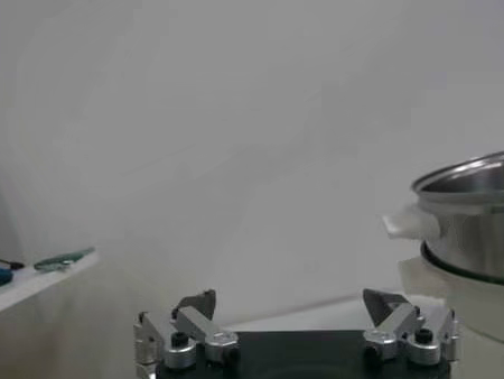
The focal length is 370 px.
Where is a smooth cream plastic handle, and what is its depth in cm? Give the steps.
Position in the image: (410, 223)
Edges: (384, 222), (438, 222)
Size in pixels = 438 - 384 = 54 px
Real size ≈ 5.1 cm
Distance = focal length × real size / size in pixels = 370 × 5.1 / 54 = 34.9 cm
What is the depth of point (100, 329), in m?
0.759
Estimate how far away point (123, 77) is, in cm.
67.3
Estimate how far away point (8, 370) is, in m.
0.793
